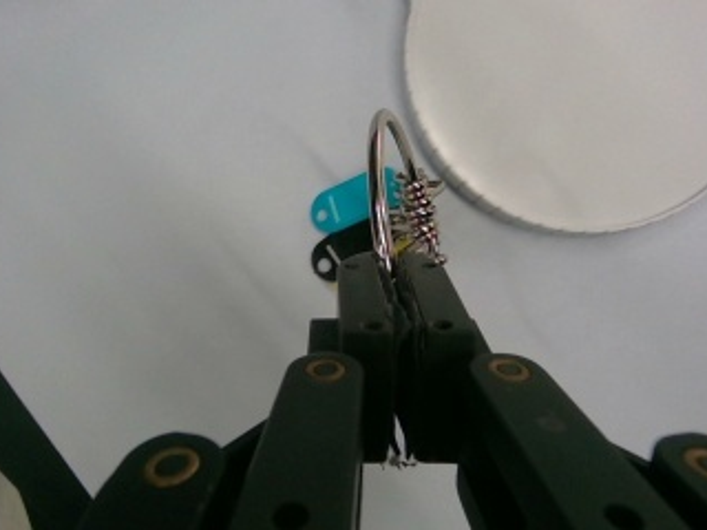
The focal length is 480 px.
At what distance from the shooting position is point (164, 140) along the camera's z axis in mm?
245

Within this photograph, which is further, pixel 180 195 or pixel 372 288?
pixel 180 195

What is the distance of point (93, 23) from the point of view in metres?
0.25

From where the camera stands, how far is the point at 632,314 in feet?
0.76

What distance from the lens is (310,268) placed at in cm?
24.0

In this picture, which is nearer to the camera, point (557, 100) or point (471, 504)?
point (471, 504)

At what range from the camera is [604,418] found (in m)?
0.23

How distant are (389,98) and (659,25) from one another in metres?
0.13

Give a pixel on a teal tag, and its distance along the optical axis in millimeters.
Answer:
(343, 204), 238 millimeters

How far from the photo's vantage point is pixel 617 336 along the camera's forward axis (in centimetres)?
23.3

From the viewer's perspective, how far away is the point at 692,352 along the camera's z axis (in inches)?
9.10

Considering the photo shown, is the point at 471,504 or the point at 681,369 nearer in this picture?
the point at 471,504

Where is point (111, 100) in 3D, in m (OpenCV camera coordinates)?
(-0.126, -0.086, 0.246)

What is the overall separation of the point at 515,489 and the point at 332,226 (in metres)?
0.19

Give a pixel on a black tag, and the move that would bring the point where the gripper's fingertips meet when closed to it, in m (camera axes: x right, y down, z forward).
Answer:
(325, 261), offset (-0.021, -0.008, 0.127)

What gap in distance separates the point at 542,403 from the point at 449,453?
0.02m

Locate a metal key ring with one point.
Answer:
[381, 166]

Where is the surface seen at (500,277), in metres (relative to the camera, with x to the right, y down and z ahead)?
(0.072, 0.006, 0.236)

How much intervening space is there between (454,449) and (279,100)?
204mm

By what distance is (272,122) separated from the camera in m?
0.24
